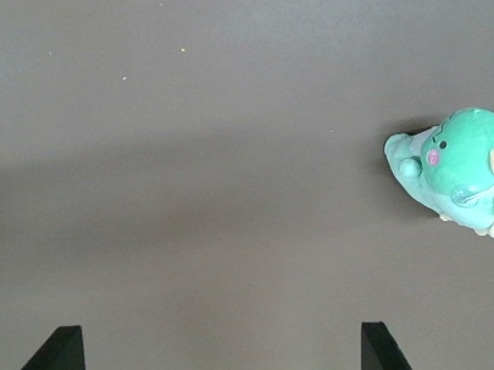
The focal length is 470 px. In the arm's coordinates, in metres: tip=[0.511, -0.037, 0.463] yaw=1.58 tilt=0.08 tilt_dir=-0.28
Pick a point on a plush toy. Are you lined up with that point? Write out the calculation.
Plush toy: at (466, 167)
Going straight down, the gripper lands at: (250, 136)
Offset right in the picture ≈ 0.211 m
Offset up in the picture ≈ -0.007 m
Picture right, in the arm's axes = (cos(yaw), sin(yaw)) = (cos(1.58), sin(1.58)) = (-0.009, 1.000)
Picture up, in the arm's axes = (-sin(yaw), cos(yaw)) = (-1.000, -0.009)
Move = offset right × picture right + offset up × picture up = 0.211 × (-0.009, 1.000) + (-0.007) × (-1.000, -0.009) = (0.005, 0.211) m
Goal = tip + move = (0.511, -0.037) + (0.005, 0.211) = (0.516, 0.174) m
Distance to move = √(0.005² + 0.211²) = 0.211 m
Lined up (within 0.02 m)? 0.211 ≥ 0.02, so no
